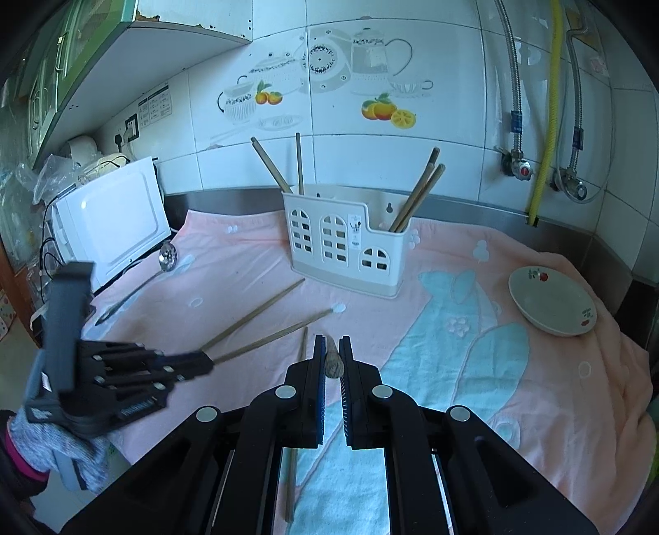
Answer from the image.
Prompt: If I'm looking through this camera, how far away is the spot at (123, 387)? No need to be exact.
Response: 0.12 m.

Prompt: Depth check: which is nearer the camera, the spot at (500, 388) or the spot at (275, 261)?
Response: The spot at (500, 388).

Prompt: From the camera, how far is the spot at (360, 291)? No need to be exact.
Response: 0.39 m.

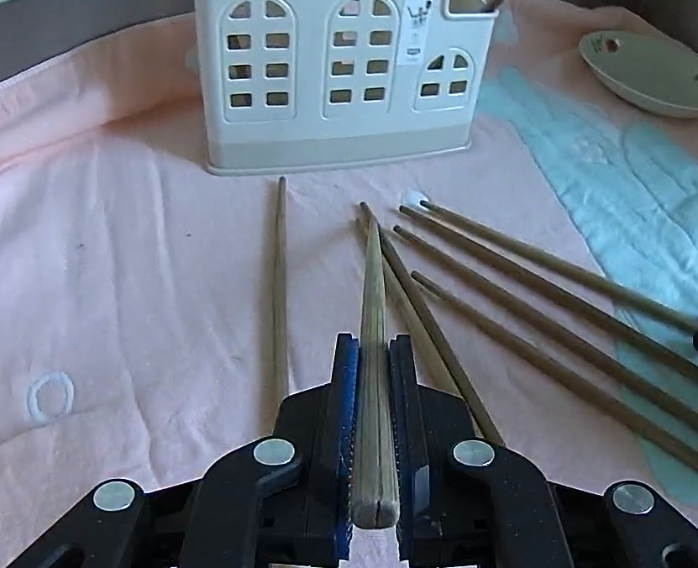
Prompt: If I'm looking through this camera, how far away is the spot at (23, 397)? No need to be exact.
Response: 0.21 m.

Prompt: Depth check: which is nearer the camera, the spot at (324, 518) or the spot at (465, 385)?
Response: The spot at (324, 518).

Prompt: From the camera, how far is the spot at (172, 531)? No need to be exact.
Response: 0.07 m.

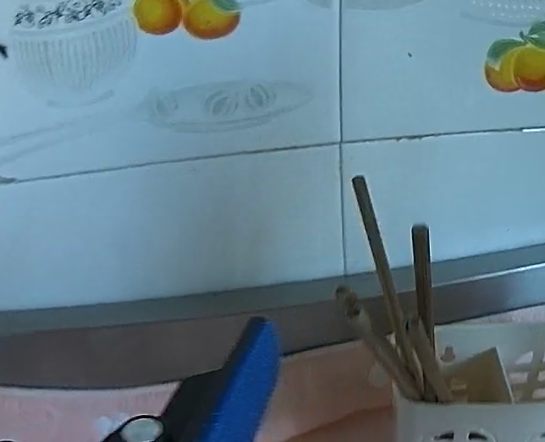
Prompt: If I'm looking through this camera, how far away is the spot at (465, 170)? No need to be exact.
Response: 0.36 m.

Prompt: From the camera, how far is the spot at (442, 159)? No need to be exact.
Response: 0.35 m.

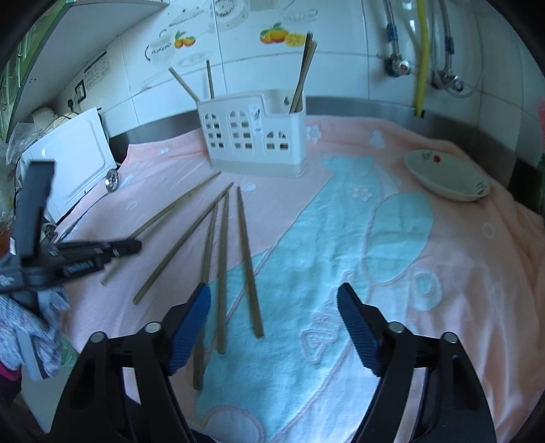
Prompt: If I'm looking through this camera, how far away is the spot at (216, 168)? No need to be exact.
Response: 0.40 m.

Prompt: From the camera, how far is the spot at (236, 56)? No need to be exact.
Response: 0.35 m.

